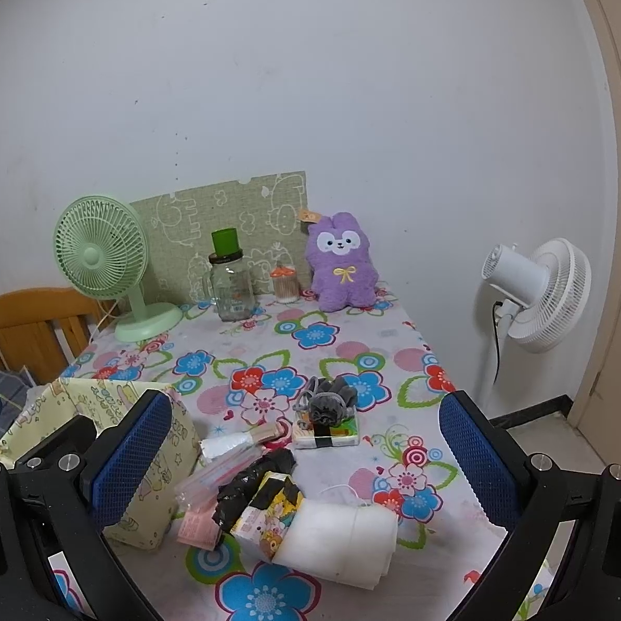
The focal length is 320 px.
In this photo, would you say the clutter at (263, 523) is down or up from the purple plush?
Down
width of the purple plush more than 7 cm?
Yes
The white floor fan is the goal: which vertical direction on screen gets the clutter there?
Up
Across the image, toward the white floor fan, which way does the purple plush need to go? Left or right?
Right
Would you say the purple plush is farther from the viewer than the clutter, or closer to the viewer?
Farther
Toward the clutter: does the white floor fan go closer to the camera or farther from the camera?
Closer
